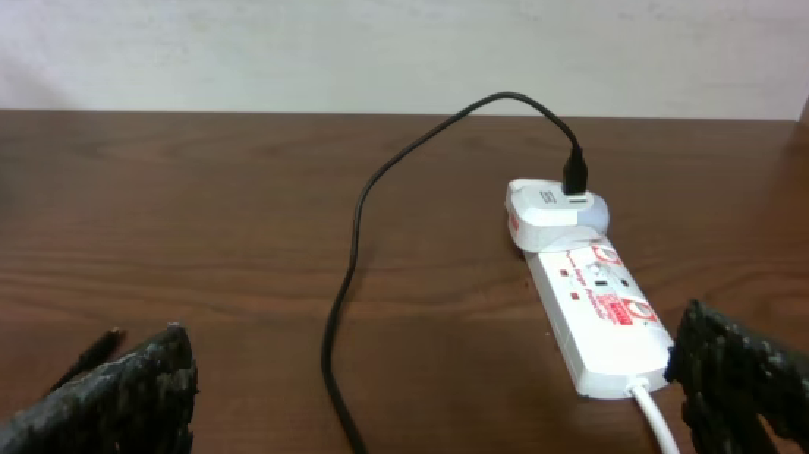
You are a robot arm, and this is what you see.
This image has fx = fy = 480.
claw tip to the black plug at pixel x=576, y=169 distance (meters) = 0.272
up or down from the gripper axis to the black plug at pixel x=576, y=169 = down
